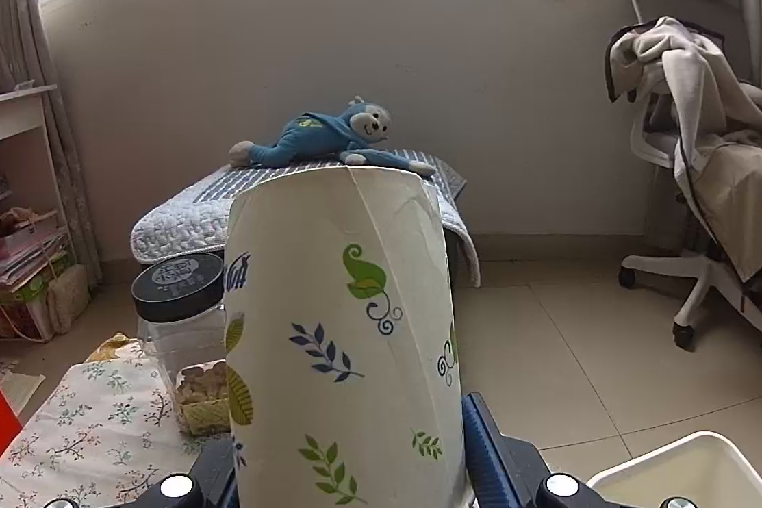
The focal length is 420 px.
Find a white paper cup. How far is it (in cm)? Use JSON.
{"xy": [342, 350], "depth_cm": 8.0}
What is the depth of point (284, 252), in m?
0.083
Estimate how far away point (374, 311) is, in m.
0.083
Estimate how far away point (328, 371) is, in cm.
7.9
